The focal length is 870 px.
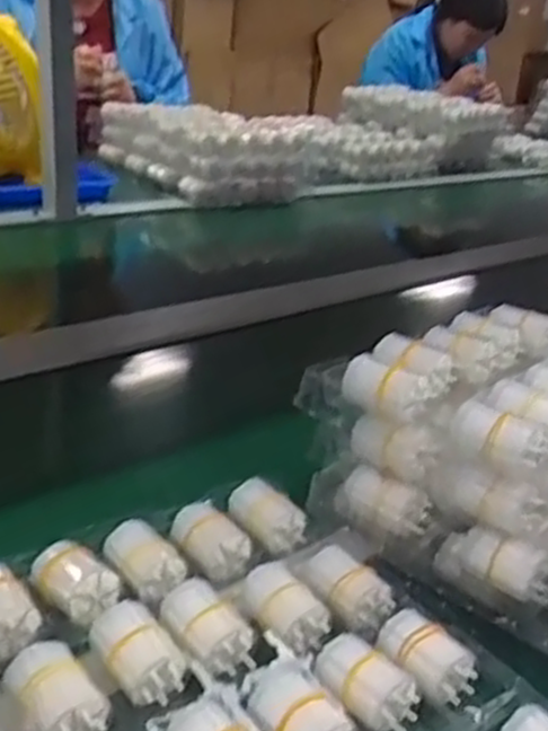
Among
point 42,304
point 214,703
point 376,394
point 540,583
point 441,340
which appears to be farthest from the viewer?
point 42,304

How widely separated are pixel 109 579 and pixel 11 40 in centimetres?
122.9

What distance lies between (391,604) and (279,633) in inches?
3.29

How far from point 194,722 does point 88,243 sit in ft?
6.344

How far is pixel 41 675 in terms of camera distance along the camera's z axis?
0.491 meters

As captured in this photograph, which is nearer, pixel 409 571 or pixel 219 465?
pixel 409 571

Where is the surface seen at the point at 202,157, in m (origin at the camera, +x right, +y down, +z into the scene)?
(-0.133, -0.395, 1.746)

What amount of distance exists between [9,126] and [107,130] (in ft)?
1.021

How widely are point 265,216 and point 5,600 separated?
4.588 feet

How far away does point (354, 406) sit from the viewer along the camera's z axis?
2.184 ft

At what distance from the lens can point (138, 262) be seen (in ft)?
7.883

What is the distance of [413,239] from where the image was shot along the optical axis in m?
2.343

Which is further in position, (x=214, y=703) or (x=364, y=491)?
(x=364, y=491)

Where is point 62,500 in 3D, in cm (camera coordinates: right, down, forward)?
(-42.8, 27.9, 181.8)

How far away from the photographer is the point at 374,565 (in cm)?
62.8

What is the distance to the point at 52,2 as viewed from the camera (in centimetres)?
139.5

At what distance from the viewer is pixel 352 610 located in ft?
1.928

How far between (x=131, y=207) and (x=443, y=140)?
3.484 ft

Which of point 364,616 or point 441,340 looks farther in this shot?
point 441,340

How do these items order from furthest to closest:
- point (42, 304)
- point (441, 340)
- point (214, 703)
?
point (42, 304) → point (441, 340) → point (214, 703)

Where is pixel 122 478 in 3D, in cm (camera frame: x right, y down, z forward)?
(-30.6, 23.4, 180.8)

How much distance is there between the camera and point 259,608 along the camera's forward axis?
58.2 centimetres

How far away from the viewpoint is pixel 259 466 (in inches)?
72.77
